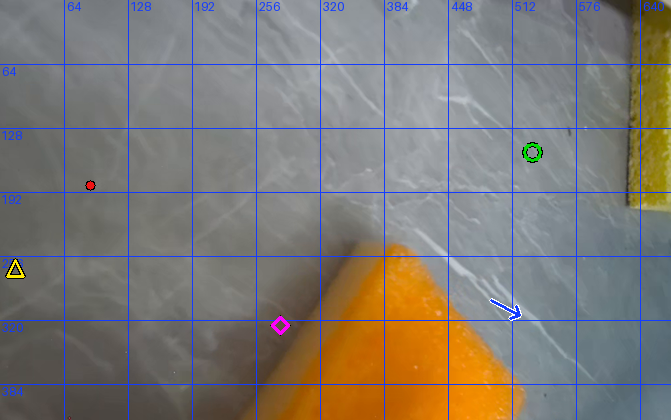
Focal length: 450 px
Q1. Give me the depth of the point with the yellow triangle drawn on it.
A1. 0.088m.

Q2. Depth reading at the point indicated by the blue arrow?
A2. 0.167m.

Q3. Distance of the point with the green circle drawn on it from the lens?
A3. 0.174m.

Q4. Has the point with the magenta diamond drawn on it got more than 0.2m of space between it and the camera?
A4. No.

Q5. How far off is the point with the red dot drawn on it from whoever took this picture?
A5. 0.096m.

